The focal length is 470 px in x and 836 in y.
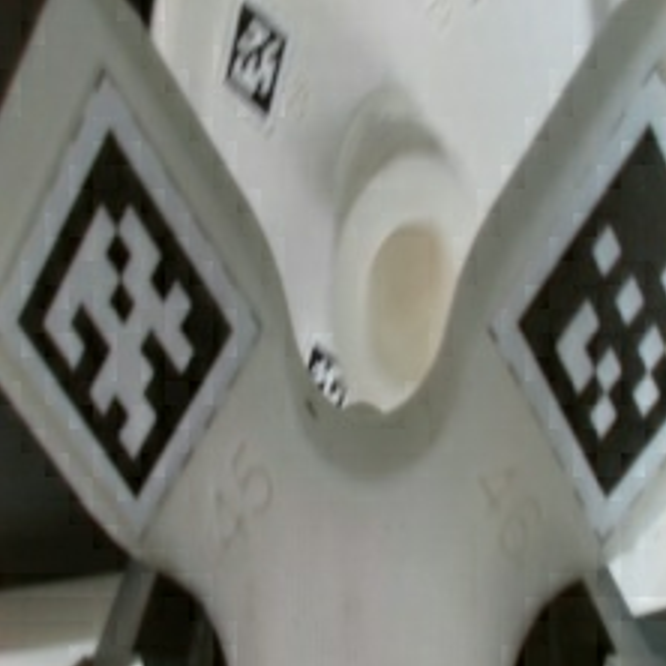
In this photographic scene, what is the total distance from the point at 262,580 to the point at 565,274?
0.157ft

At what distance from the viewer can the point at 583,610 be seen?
6.8 cm

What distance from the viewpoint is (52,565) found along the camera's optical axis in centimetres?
25.5

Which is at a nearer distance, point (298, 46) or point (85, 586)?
point (298, 46)

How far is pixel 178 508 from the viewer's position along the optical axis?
6.8 cm

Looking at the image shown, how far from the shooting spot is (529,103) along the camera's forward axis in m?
0.200

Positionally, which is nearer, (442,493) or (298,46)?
(442,493)

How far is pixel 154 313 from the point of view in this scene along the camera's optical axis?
0.062 metres

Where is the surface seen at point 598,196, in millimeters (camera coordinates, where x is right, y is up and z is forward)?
(32, 9, 58)

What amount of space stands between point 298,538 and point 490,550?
0.091 ft

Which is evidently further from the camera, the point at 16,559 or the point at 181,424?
the point at 16,559

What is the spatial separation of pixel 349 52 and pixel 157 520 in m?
0.157

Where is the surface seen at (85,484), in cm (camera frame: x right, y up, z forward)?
(-3.5, -1.2, 6.7)

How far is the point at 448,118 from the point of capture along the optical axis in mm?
202

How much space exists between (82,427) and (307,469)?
0.101ft

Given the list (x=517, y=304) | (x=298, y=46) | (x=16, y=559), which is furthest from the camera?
(x=16, y=559)

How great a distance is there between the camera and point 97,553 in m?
0.253

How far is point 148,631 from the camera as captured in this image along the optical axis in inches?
2.69

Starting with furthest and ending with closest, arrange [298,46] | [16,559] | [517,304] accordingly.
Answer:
[16,559] → [298,46] → [517,304]

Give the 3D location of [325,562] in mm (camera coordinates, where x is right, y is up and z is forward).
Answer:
(-1, -19, 69)

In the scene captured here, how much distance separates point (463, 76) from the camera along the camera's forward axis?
199mm

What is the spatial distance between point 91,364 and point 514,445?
5.7 cm

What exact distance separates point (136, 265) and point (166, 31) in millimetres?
151
